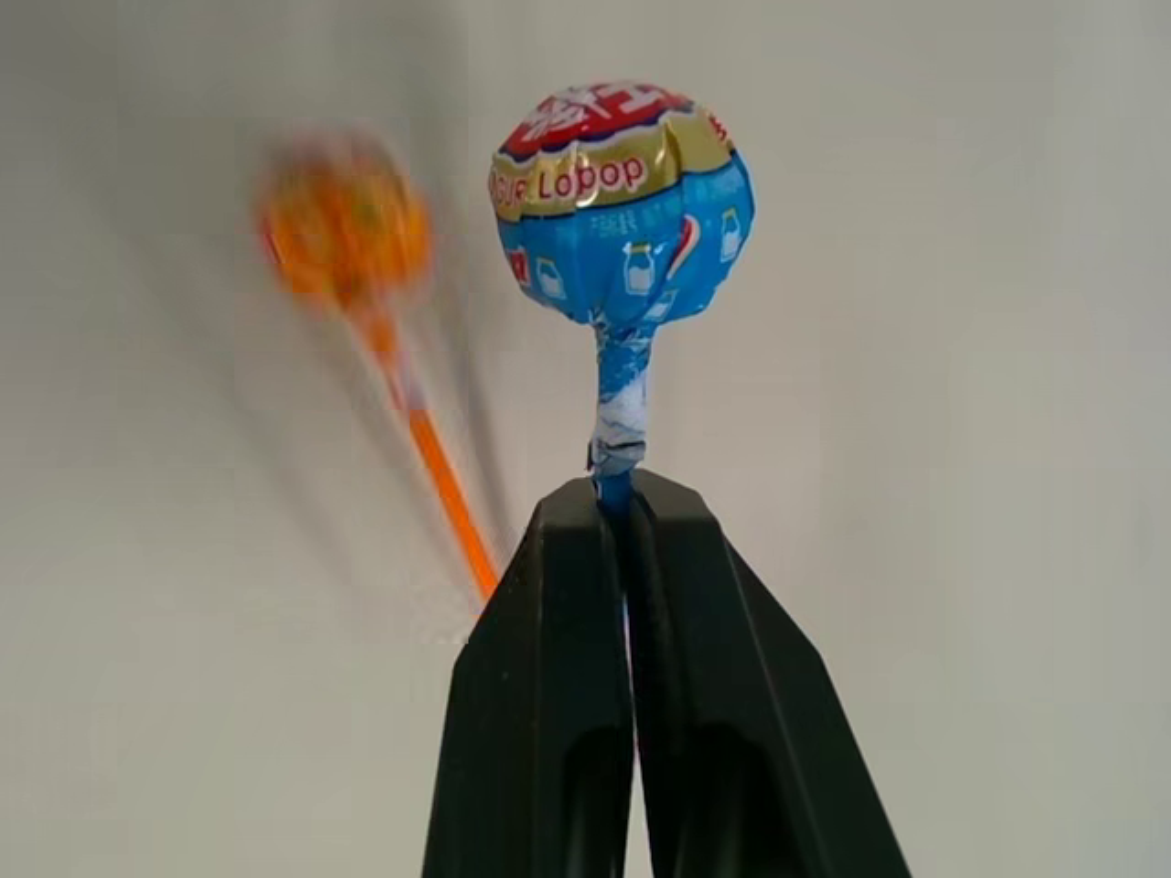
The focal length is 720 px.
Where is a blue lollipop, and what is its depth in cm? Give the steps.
Location: (623, 203)
Opposite edges: (557, 310), (748, 236)
Apparent size = sqrt((748 - 557)^2 + (310 - 236)^2) = 205 px
Actual size ≈ 2.6 cm
Depth = focal length * actual size / apparent size = 720 * 2.6 / 205 = 9.1 cm
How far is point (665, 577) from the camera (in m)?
0.071
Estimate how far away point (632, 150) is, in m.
0.086
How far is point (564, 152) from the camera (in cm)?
8.7
